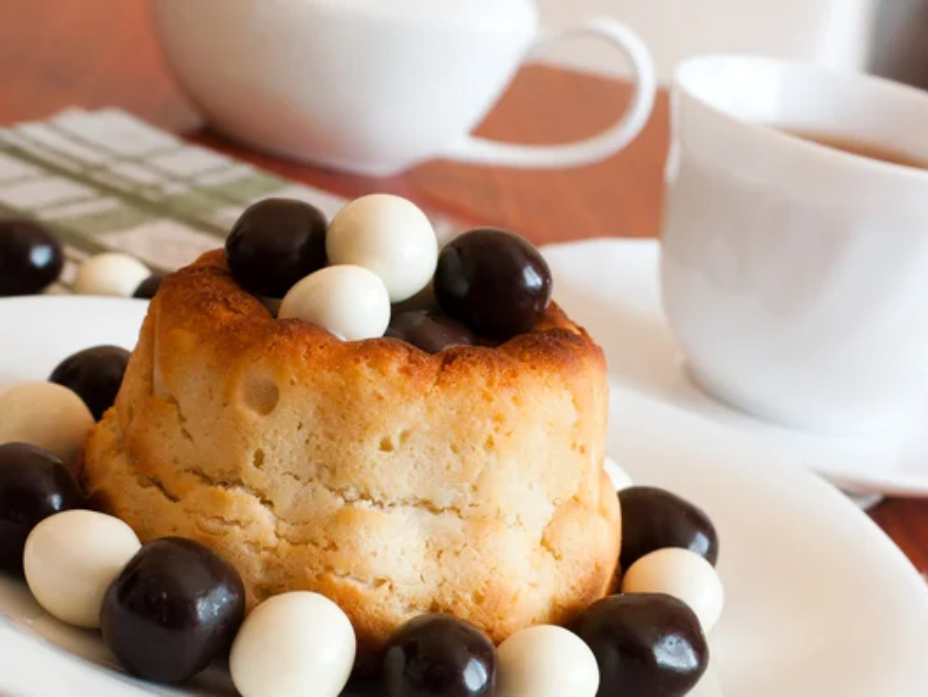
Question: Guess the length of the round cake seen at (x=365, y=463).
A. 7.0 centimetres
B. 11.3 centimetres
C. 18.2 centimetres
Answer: A.

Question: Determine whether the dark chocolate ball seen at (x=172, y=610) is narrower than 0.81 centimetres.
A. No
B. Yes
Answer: A.

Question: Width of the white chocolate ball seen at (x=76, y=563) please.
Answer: 1.4 centimetres

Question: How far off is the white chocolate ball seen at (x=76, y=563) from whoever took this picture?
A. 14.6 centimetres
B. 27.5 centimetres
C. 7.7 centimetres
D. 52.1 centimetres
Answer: B.

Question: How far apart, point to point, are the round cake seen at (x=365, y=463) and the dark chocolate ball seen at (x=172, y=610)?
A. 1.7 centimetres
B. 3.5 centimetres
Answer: B.

